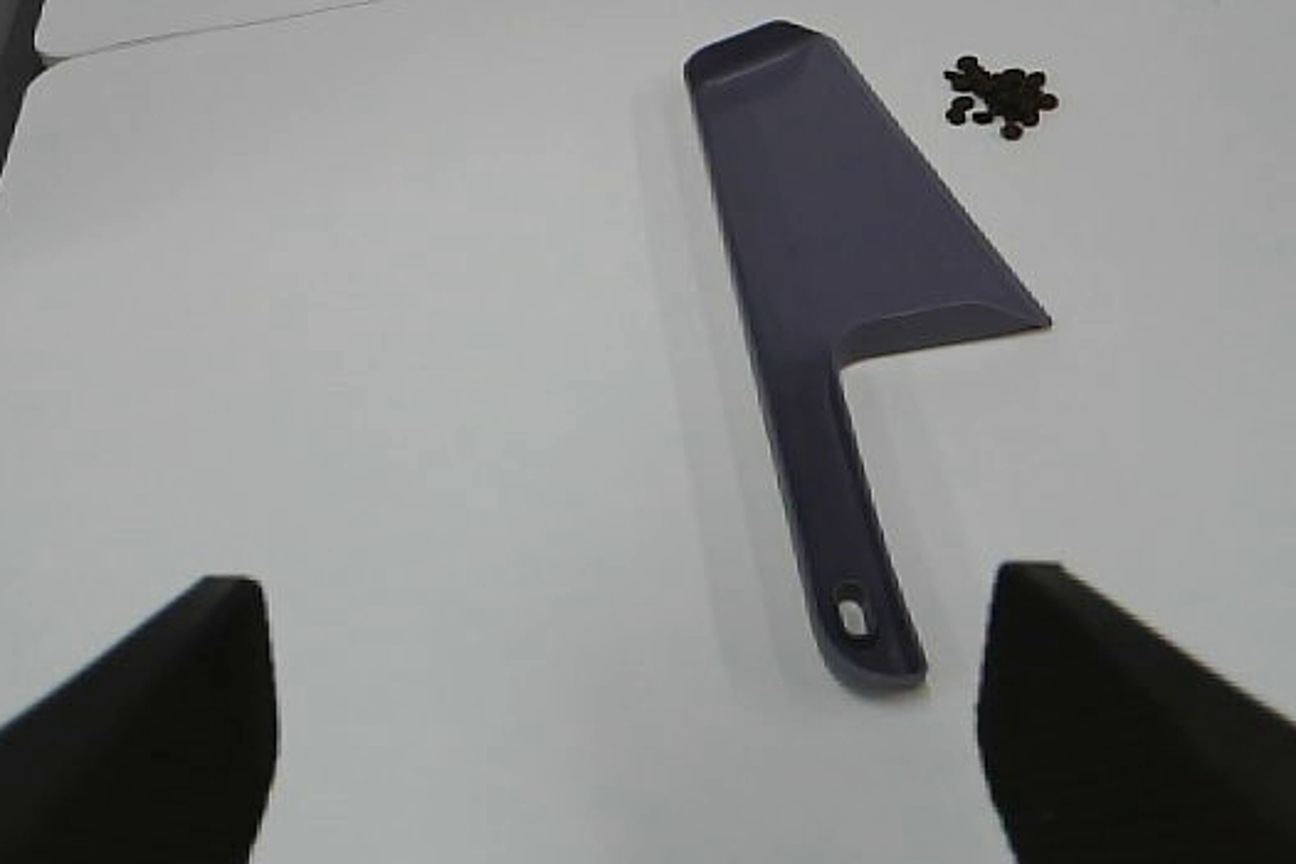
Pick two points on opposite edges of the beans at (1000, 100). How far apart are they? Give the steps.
Real span ≈ 4.2 cm
Edges: (950, 89), (1044, 110)
Span in the image = √((1044 − 950)² + (110 − 89)²) = 96 px
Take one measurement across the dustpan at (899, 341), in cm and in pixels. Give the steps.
Real span ≈ 11.3 cm
Edges: (756, 375), (1042, 308)
Span in the image = √((1042 − 756)² + (375 − 308)²) = 294 px
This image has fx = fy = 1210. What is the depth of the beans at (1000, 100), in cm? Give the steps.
Depth = focal length × real span / span in the image = 1210 × 4.2 / 96 = 52.9 cm
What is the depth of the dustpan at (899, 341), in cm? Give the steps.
Depth = focal length × real span / span in the image = 1210 × 11.3 / 294 = 46.5 cm
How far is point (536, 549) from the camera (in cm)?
42.2
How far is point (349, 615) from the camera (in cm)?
41.4
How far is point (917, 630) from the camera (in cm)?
38.5
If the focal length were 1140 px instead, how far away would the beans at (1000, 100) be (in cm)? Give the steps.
Depth = focal length × real span / span in the image = 1140 × 4.2 / 96 = 49.9 cm
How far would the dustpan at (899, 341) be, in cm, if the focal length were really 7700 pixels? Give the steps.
Depth = focal length × real span / span in the image = 7700 × 11.3 / 294 = 296.0 cm
